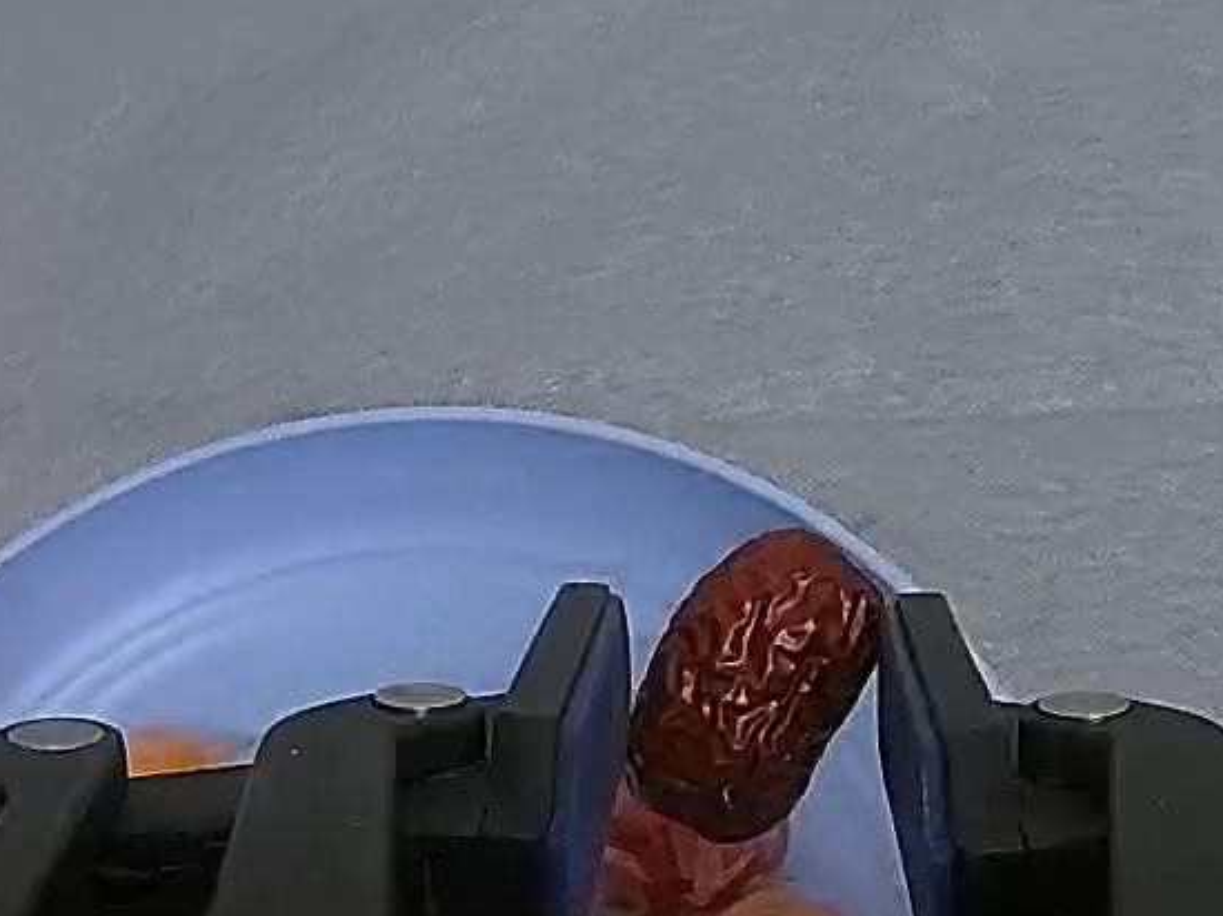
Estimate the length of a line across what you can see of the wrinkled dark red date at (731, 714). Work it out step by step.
True size ≈ 2.9 cm
Edges: (672, 819), (828, 542)
Apparent size = √((828 − 672)² + (819 − 542)²) = 318 px
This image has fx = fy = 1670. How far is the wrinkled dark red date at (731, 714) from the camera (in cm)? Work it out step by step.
Depth = focal length × true size / apparent size = 1670 × 2.9 / 318 = 15.2 cm
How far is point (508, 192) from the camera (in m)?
0.347
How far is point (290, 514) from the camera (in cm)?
27.4
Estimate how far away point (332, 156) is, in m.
0.360
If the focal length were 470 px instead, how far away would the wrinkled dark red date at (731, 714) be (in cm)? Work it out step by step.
Depth = focal length × true size / apparent size = 470 × 2.9 / 318 = 4.3 cm
